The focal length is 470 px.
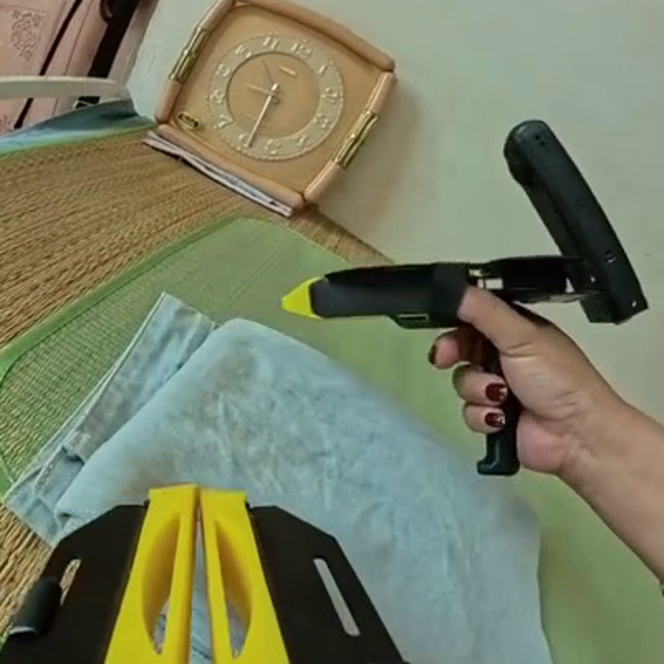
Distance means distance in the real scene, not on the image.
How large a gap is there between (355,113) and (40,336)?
3.090 ft

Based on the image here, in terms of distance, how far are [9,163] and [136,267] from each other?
0.34m

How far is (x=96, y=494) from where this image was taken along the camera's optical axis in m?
0.25

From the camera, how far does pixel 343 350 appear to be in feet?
2.34

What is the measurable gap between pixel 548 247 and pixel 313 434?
3.337ft

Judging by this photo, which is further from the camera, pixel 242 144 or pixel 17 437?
pixel 242 144

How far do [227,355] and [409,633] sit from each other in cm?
28.9

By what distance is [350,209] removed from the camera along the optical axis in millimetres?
1238

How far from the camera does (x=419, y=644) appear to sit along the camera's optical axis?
317 mm

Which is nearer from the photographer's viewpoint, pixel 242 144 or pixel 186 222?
pixel 186 222

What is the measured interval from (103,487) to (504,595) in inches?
16.62

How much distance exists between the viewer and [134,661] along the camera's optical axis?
0.187ft

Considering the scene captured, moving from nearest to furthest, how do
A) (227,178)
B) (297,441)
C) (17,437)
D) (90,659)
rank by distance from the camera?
(90,659)
(17,437)
(297,441)
(227,178)

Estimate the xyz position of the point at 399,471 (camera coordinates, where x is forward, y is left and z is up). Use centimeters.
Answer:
(45.4, -7.1, -13.2)

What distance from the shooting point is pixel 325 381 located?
471 millimetres

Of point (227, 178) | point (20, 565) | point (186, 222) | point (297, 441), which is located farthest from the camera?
point (227, 178)

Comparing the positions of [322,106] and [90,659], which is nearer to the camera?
[90,659]

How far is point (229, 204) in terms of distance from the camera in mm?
978

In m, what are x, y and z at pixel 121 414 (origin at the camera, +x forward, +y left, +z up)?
(0.327, 0.158, -0.057)

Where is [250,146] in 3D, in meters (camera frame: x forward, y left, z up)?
(1.127, 0.168, 0.457)

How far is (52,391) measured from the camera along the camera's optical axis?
33.3cm

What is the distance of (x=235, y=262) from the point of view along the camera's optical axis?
755 millimetres

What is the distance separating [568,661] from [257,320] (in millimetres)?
597
